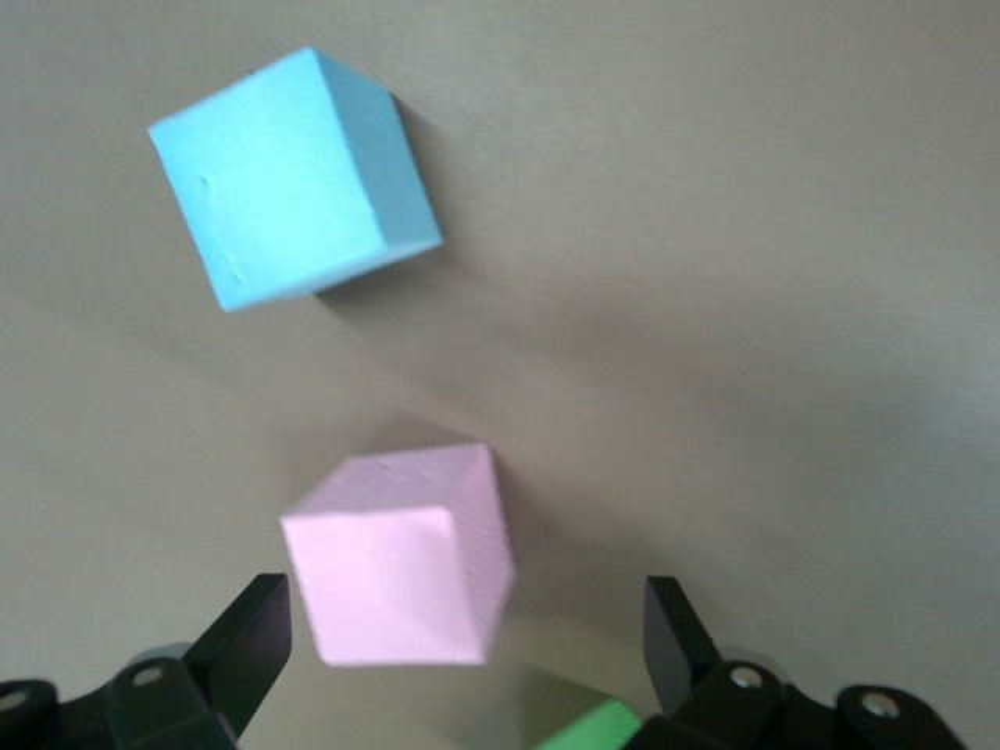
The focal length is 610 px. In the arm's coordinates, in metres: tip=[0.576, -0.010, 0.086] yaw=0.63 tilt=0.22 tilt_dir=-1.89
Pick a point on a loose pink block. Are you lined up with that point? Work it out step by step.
Loose pink block: pixel (403, 571)
Going straight down, the gripper lands at: (519, 483)
Offset right in the image ≈ -0.031 m
Offset up in the image ≈ -0.010 m
Image right, in the arm's axes = (cos(yaw), sin(yaw)) = (cos(0.63), sin(0.63)) = (0.808, 0.589)
Image up, in the arm's axes = (-sin(yaw), cos(yaw)) = (-0.589, 0.808)
Move = offset right · image right + offset up · image up = -0.031 · (0.808, 0.589) + (-0.010) · (-0.589, 0.808) = (-0.019, -0.026) m
Goal = tip + move = (0.576, -0.010) + (-0.019, -0.026) = (0.557, -0.036) m
Distance to move = √((-0.019)² + (-0.026)²) = 0.032 m
Lined up (within 0.02 m)? 0.032 ≥ 0.02, so no
